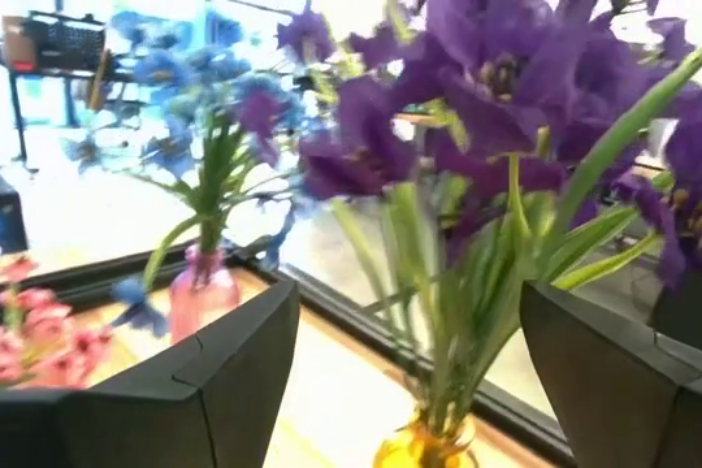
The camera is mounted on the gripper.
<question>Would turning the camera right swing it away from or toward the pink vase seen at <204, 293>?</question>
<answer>Away from.</answer>
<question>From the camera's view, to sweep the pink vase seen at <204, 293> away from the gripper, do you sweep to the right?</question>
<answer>No.</answer>
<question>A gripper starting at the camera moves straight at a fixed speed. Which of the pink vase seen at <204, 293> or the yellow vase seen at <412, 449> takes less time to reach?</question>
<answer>The yellow vase.</answer>
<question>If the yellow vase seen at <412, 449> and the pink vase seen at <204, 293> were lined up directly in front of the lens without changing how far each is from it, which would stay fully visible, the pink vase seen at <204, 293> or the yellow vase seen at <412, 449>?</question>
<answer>The yellow vase.</answer>
